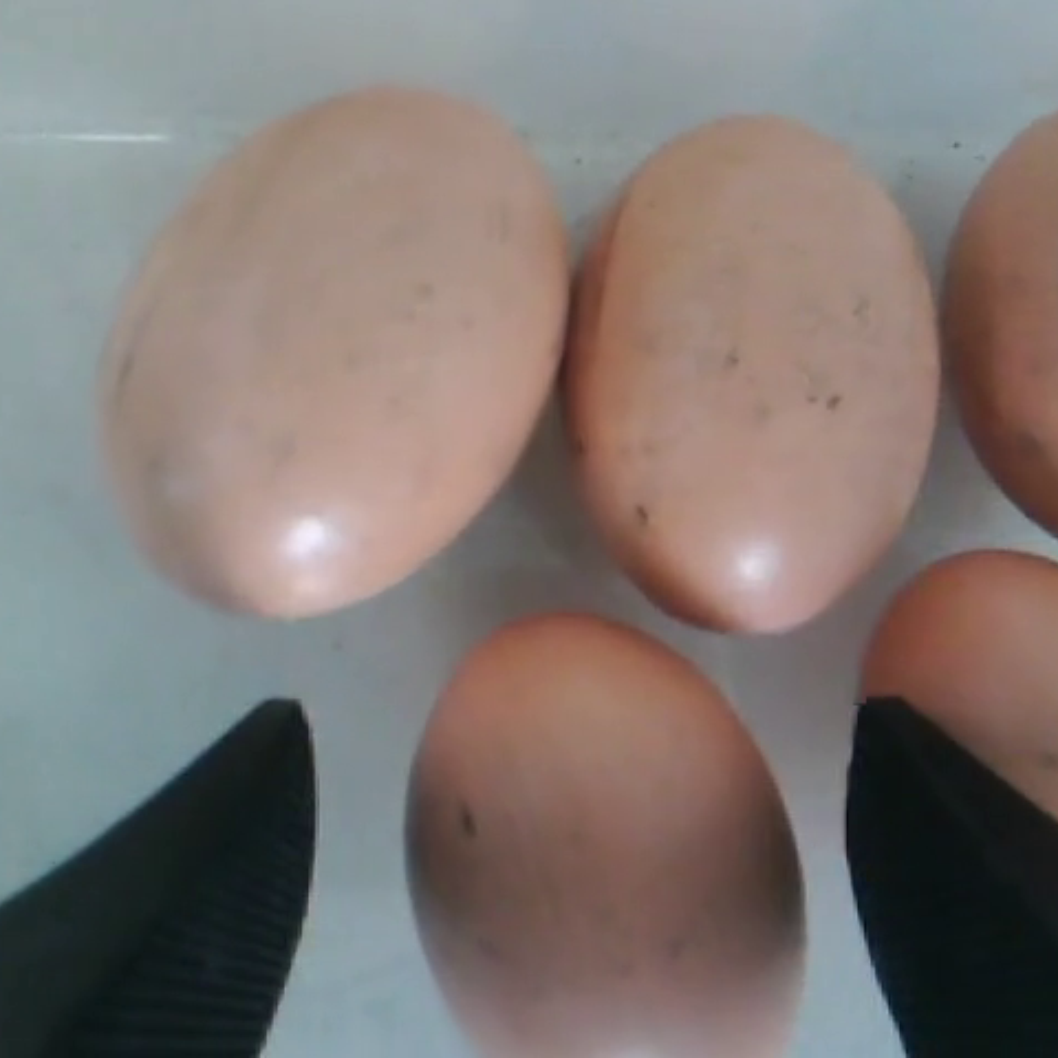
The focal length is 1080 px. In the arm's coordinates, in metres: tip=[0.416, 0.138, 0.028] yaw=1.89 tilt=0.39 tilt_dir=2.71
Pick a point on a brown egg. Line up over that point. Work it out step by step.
Brown egg: at (605, 858)
Where the gripper would land: (593, 770)
Offset right in the picture ≈ -0.004 m
Offset up in the picture ≈ -0.002 m
Picture right, in the arm's axes = (cos(yaw), sin(yaw)) = (cos(1.89), sin(1.89)) = (-0.314, 0.949)
Picture up, in the arm's axes = (-sin(yaw), cos(yaw)) = (-0.949, -0.314)
Move = offset right × picture right + offset up × picture up = -0.004 × (-0.314, 0.949) + (-0.002) × (-0.949, -0.314) = (0.003, -0.003) m
Target = tip + move = (0.416, 0.138) + (0.003, -0.003) = (0.419, 0.135) m
Distance to move = √(0.003² + (-0.003)²) = 0.004 m
Already lined up (within 0.02 m)? 0.004 < 0.02, so yes
